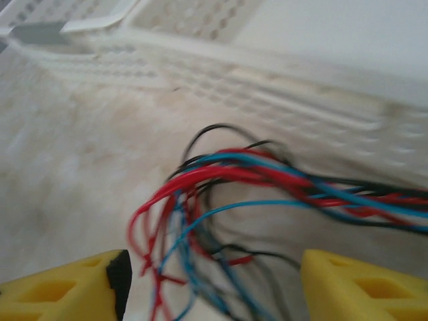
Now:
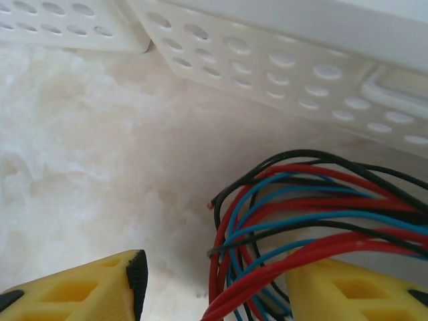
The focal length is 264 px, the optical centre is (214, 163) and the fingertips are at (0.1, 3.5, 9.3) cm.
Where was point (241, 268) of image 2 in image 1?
[188, 223]
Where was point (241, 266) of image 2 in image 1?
[188, 222]
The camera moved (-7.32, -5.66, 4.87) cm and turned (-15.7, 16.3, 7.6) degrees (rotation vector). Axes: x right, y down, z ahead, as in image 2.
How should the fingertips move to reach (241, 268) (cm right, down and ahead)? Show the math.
Match in image 1: (188, 223)
Lens distortion: small
Corrected for the turn = (188, 223) rotated by (15.7, -16.3, -7.6) degrees = (113, 159)
Disparity in x = 113 - 241 = -128 px
Pixels from centre = 113 - 214 = -101 px
Depth = (focal length × move right - pixels from centre × move ahead) / disparity = (264 × (-7.32) - (-101) × 4.87) / (-128) = (-1932.48 - (-491.87)) / (-128) = -1440.61 / (-128) = 11.3 cm
Right of the camera = (x - centre x) × depth / focal length = (241 - 214) × 11.3 / 264 = 1.2 cm
Down from the camera = (y - centre y) × depth / focal length = (268 - 163) × 11.3 / 264 = 4.5 cm
From the fingertips = (right, down, depth) - fingertips = (1.2, 4.5, 11.3) - (0.1, 3.5, 9.3) = (1.1, 1.0, 2.0) cm
Is that point where the fingertips would close? maybe
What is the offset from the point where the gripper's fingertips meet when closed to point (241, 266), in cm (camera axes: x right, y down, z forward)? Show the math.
Match in image 1: (188, 222)
Lens distortion: small
Corrected for the turn = (188, 222) rotated by (15.7, -16.3, -7.6) degrees = (113, 158)
Disparity in x = 113 - 241 = -128 px
Pixels from centre = 113 - 214 = -101 px
Depth = (focal length × move right - pixels from centre × move ahead) / disparity = (264 × (-7.32) - (-101) × 4.87) / (-128) = (-1932.48 - (-491.87)) / (-128) = -1440.61 / (-128) = 11.3 cm
Right of the camera = (x - centre x) × depth / focal length = (241 - 214) × 11.3 / 264 = 1.2 cm
Down from the camera = (y - centre y) × depth / focal length = (266 - 163) × 11.3 / 264 = 4.4 cm
From the fingertips = (right, down, depth) - fingertips = (1.2, 4.4, 11.3) - (0.1, 3.5, 9.3) = (1.1, 0.9, 2.0) cm
Is that point where the fingertips would close? maybe
